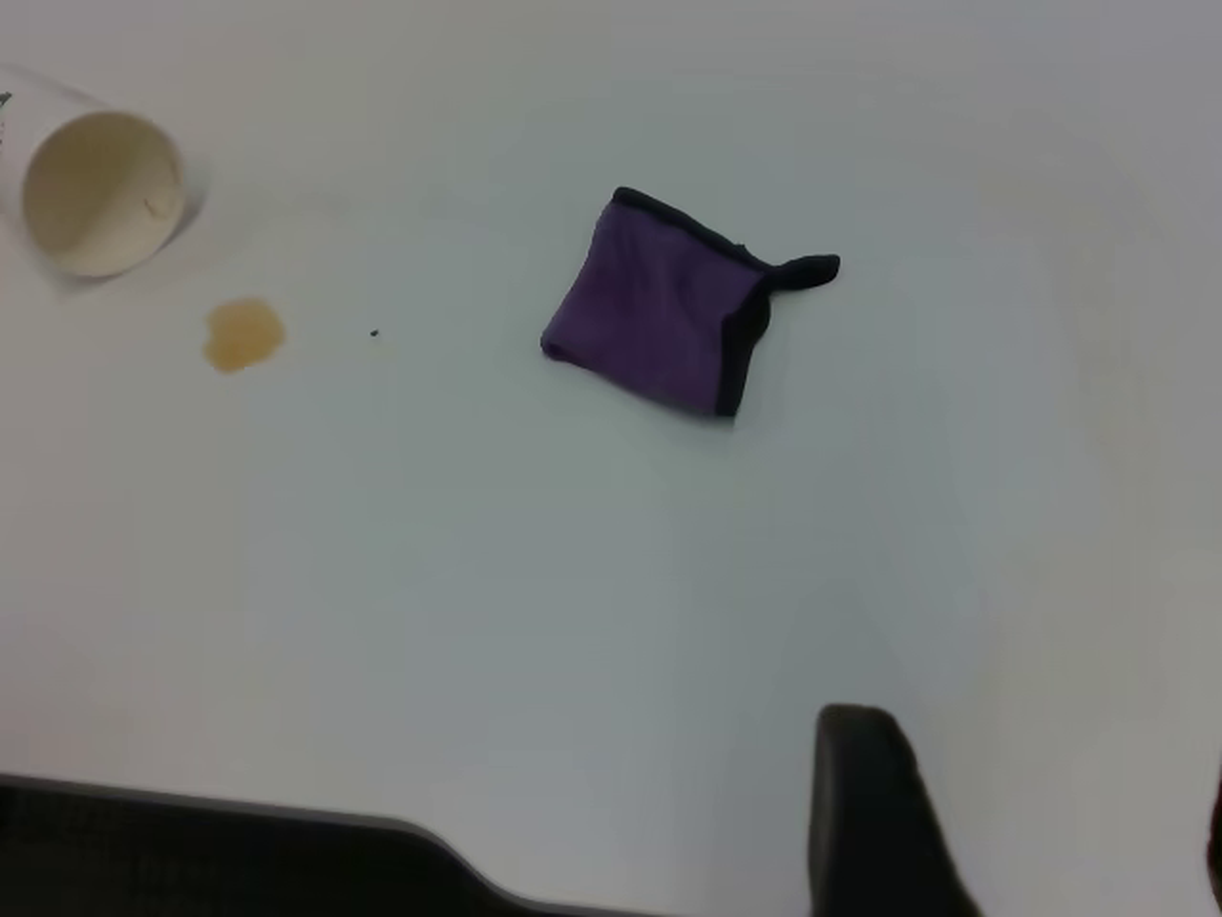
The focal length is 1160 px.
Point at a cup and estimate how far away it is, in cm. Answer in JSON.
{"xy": [90, 172], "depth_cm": 57.3}
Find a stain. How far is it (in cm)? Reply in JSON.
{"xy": [249, 329], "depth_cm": 59.8}
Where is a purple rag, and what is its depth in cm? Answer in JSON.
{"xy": [663, 314], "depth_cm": 59.6}
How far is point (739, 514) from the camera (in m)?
0.55
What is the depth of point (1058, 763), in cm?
49.0
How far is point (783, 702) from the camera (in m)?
0.50
